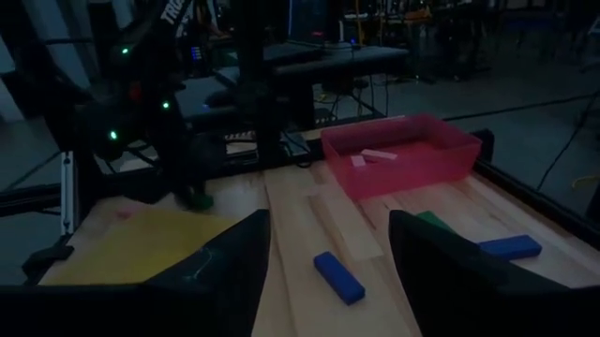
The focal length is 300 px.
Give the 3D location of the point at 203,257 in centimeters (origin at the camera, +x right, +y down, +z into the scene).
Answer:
(-2.2, 2.0, 6.9)

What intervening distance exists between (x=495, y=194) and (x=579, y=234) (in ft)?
0.393

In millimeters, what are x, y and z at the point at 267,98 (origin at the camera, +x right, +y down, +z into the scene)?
(-69, -140, 600)

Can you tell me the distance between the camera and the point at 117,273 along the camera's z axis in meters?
0.400

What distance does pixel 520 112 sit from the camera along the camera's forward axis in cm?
299.7

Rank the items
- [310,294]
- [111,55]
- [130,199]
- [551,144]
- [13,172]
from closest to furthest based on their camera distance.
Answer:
[310,294], [111,55], [130,199], [551,144], [13,172]

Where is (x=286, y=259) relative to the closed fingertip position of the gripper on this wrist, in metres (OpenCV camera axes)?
(-0.032, 0.104, 0.302)

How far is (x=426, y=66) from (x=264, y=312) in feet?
15.863

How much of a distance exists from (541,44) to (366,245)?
17.791 ft

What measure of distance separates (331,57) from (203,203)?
2.128ft

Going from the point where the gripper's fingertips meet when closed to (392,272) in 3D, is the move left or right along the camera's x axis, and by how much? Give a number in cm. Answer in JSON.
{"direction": "right", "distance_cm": 10.0}

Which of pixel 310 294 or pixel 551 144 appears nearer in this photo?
pixel 310 294

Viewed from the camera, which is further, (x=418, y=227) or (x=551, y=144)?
(x=551, y=144)

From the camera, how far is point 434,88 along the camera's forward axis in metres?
4.006

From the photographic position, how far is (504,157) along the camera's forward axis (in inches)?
89.75

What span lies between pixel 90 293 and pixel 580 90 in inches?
184.20

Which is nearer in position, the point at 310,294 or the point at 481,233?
the point at 310,294

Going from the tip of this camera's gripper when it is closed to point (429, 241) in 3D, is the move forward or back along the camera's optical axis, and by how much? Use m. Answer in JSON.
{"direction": "back", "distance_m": 0.031}

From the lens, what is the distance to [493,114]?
9.964ft

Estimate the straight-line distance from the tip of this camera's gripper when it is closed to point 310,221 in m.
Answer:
0.374

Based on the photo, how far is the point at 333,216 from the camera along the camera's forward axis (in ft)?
1.591

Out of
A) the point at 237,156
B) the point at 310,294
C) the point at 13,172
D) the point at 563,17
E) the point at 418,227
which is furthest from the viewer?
the point at 563,17

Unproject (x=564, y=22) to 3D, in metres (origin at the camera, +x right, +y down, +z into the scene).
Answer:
(3.512, -1.965, 4.033)

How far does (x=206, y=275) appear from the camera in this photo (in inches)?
2.41

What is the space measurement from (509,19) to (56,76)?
5551 mm

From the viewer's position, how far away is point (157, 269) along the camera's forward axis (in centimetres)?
41.4

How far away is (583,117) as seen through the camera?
2757 millimetres
